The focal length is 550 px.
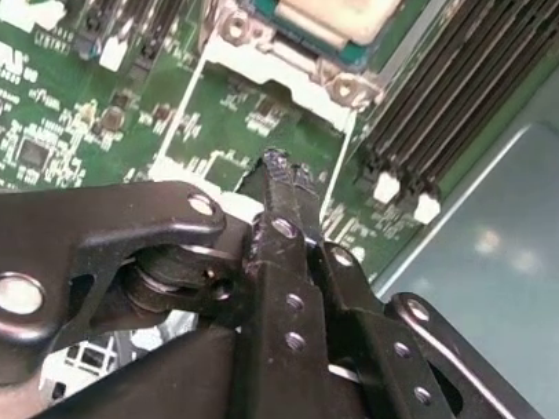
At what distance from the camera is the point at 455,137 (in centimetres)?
22.5

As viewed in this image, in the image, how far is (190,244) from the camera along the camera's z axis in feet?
0.349

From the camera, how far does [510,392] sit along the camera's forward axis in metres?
0.107

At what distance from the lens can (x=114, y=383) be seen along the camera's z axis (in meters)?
0.066

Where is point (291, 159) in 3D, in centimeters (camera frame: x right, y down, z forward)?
(0.4, -2.1, 22.8)

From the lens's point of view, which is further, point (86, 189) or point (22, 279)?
point (86, 189)

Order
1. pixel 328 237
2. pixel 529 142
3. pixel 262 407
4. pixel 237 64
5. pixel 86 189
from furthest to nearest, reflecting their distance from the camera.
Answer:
pixel 328 237 → pixel 529 142 → pixel 237 64 → pixel 86 189 → pixel 262 407

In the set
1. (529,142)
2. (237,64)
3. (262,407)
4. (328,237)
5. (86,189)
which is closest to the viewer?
(262,407)

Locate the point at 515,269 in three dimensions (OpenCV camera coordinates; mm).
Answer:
(81, 21, 192)

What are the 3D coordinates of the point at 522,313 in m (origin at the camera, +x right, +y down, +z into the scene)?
(0.079, 0.034, 0.182)

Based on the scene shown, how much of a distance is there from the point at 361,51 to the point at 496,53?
0.168ft

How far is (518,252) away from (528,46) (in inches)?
3.04

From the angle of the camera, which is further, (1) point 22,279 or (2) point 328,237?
(2) point 328,237

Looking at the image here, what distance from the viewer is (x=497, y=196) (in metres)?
0.217

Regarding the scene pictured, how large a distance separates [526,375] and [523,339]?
0.012 metres

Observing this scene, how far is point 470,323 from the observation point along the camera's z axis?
200 millimetres

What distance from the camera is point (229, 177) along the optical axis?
0.231m

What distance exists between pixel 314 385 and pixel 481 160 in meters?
0.181

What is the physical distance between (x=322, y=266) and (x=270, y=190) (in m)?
0.030

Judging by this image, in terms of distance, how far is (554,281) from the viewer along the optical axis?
17.6 cm

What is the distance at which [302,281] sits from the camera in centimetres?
9.9
